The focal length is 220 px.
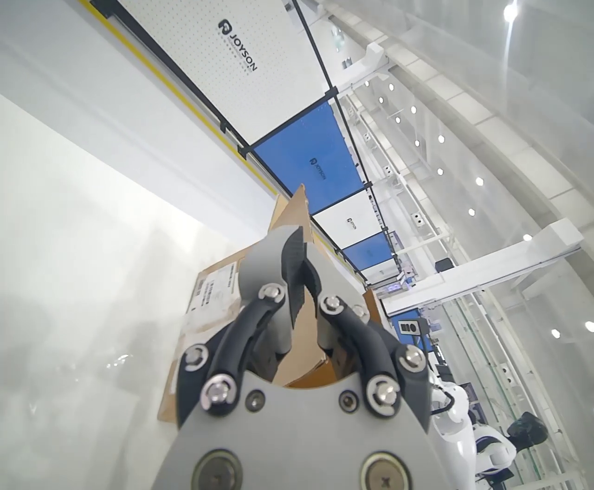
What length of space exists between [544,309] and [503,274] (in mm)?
2114

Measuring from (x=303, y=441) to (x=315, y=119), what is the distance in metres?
2.602

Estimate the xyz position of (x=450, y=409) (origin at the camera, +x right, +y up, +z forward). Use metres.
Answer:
(0.312, -0.351, 0.445)

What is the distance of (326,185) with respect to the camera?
306.5cm

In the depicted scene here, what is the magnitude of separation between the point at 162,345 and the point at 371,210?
370.2 cm

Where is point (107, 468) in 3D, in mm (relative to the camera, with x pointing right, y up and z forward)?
(-203, -232, 202)

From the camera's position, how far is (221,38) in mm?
1613

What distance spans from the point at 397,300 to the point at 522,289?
4.433m

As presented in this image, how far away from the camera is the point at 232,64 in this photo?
176.8cm

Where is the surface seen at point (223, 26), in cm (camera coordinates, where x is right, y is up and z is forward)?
(-60.3, 163.5, 155.7)

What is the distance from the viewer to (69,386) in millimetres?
207

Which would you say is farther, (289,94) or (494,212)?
(494,212)

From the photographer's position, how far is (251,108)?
2.079m

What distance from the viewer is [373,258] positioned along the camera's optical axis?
5.213 meters

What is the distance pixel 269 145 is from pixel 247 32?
3.216 ft

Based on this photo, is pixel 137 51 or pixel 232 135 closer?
pixel 137 51

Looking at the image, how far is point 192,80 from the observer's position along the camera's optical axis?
1.815 meters

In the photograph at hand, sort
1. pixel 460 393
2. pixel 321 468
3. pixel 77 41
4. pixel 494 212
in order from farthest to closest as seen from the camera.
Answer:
pixel 494 212 > pixel 77 41 > pixel 460 393 > pixel 321 468

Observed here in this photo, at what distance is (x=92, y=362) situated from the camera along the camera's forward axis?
233 mm

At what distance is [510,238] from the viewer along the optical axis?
689.0cm

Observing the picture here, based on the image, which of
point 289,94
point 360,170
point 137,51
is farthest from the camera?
point 360,170

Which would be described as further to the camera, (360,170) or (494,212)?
(494,212)

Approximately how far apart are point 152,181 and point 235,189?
883mm
